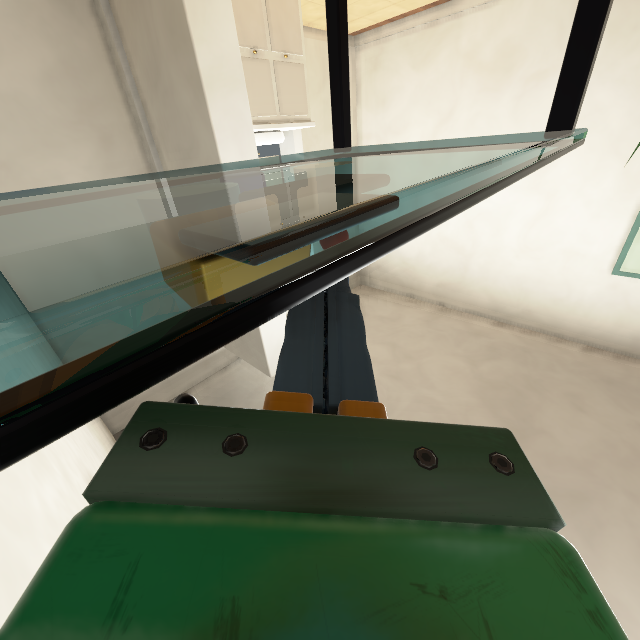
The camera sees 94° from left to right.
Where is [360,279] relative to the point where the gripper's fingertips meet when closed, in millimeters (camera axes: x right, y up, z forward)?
(564, 540, 3970)

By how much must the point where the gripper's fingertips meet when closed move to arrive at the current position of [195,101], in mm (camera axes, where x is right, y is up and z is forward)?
(-588, 1001, 1224)

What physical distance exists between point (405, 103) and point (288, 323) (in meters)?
3.475

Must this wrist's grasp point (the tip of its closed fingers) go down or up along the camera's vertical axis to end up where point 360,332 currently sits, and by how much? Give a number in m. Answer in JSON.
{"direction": "down", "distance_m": 0.031}

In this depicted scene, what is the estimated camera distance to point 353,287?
13.382 feet

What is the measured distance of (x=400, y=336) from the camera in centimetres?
302.2

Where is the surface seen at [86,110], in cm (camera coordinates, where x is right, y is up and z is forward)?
(-129.0, 115.7, 163.3)

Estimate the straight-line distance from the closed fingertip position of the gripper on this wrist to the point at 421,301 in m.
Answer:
3.654

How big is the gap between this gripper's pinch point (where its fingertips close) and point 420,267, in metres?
3.515

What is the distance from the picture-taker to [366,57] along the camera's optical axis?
2.848m

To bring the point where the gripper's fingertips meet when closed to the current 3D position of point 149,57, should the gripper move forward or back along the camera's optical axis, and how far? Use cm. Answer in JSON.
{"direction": "forward", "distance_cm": 131.8}

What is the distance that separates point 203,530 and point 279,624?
0.016m

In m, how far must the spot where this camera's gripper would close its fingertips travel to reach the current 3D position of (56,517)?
0.416

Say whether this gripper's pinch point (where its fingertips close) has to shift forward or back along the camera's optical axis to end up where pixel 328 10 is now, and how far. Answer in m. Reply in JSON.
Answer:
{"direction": "forward", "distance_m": 0.383}

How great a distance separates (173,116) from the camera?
156.8 cm

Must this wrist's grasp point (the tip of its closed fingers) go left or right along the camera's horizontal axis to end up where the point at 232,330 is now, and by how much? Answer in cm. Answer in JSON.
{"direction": "left", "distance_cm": 2.3}

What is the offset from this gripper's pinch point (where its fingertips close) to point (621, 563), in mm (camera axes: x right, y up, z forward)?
(1383, -1146, 1193)

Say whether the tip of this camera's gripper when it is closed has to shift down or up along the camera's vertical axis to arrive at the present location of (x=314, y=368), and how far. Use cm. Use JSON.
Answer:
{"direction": "down", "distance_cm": 4.2}

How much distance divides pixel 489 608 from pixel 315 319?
8.6 centimetres

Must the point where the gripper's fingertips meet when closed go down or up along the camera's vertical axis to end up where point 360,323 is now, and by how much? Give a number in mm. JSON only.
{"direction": "down", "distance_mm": 28}
